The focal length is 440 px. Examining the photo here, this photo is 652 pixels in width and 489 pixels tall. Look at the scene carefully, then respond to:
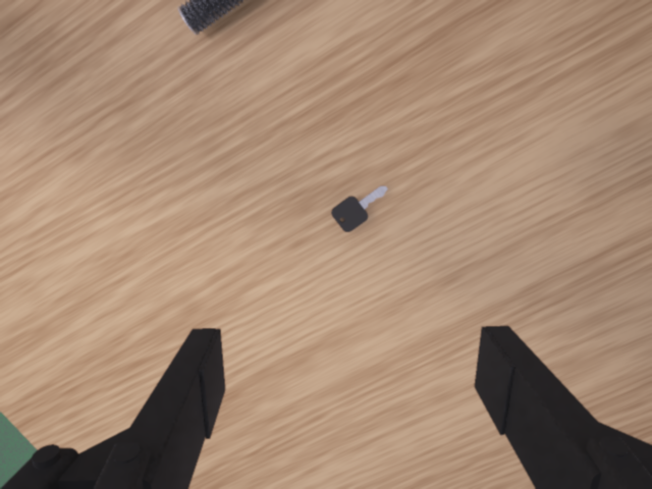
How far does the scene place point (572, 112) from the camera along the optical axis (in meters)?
0.31

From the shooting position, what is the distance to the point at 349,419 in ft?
1.30

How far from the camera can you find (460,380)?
1.253 feet

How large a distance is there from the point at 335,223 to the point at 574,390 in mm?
255

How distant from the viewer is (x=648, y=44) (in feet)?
0.97

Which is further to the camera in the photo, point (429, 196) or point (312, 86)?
point (429, 196)

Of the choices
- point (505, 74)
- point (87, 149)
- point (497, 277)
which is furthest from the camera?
point (497, 277)

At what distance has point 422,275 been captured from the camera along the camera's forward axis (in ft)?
1.16

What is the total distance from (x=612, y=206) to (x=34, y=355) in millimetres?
486

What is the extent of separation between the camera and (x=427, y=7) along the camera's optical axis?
0.29 m

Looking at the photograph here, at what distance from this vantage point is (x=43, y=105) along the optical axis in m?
0.32

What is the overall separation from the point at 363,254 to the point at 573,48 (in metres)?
0.20

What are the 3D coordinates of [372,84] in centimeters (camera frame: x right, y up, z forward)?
(3.2, 11.2, 30.9)

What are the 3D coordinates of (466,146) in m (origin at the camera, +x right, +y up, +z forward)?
(0.101, 0.071, 0.321)

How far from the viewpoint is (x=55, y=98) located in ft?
1.04

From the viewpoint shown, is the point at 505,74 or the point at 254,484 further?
the point at 254,484

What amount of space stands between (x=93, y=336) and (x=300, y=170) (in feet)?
0.75
